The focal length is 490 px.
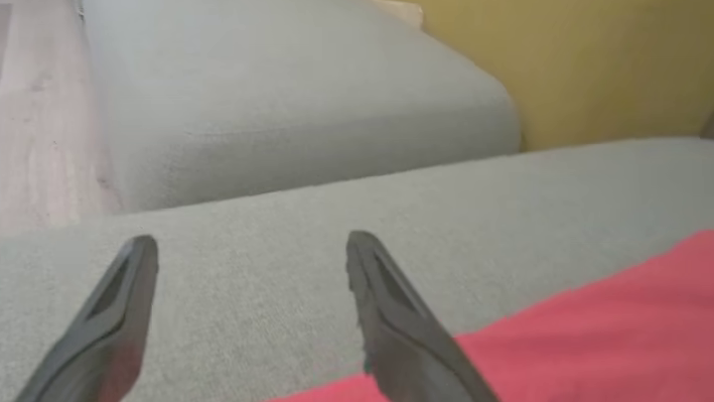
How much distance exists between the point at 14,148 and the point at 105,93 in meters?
0.40

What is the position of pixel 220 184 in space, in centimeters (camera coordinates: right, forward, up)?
(-15.9, 55.9, 1.9)

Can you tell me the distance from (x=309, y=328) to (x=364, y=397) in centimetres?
6.3

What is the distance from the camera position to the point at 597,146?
621 mm

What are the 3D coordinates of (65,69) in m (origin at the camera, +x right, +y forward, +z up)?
(-0.874, 1.348, 0.406)

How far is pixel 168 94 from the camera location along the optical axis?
58.7 cm

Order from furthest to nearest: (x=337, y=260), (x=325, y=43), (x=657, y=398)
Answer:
(x=325, y=43)
(x=337, y=260)
(x=657, y=398)

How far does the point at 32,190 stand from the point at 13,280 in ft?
2.43

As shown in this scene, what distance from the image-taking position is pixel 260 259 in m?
0.33

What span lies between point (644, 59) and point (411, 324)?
0.77 metres

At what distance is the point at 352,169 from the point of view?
64.0 cm

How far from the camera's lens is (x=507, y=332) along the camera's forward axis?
29.5cm

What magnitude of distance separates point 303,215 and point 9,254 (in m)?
0.22

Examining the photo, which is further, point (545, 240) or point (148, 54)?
point (148, 54)

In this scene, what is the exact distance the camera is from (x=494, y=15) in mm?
856

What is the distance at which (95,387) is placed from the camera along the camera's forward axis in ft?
0.21

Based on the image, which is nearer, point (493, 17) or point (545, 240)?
point (545, 240)

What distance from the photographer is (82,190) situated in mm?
913

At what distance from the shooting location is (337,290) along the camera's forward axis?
318 mm

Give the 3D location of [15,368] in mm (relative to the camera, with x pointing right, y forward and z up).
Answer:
(-178, 226, -89)

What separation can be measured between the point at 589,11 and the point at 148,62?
0.60m

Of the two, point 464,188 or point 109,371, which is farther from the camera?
point 464,188

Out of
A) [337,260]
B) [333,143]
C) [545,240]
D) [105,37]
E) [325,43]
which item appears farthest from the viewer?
[105,37]
